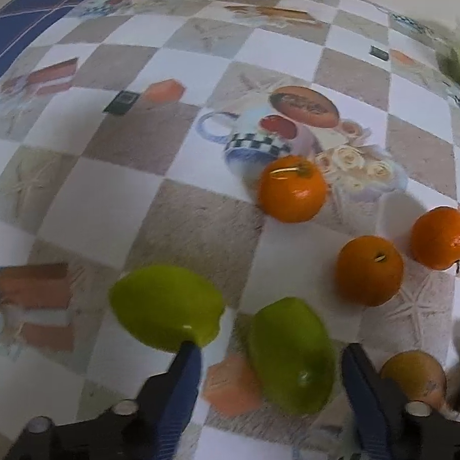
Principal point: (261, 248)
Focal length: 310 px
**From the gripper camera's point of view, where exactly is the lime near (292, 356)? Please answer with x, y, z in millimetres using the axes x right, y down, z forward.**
(10, 37, 124)

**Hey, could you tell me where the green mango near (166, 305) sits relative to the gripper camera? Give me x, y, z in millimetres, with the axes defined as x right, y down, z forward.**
(-42, 17, 123)

